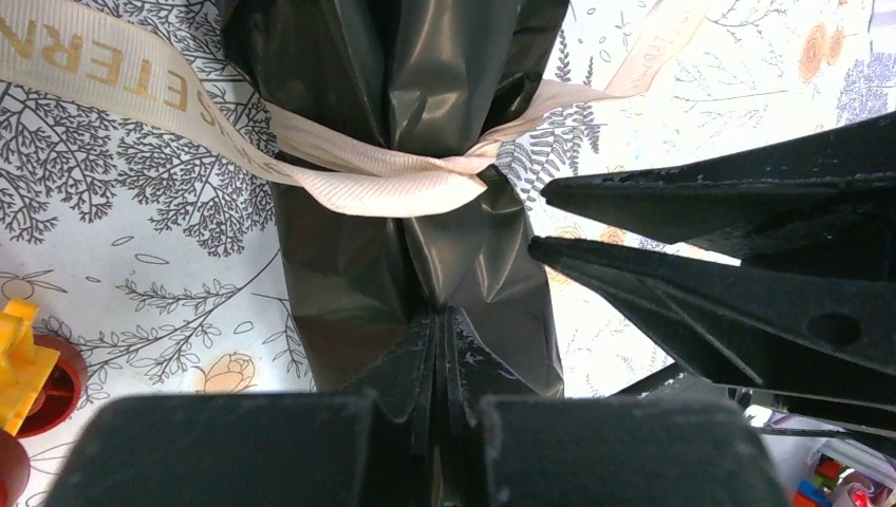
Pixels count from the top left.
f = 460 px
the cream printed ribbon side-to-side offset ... Left 9.7 cm.
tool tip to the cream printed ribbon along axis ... 3.7 cm.
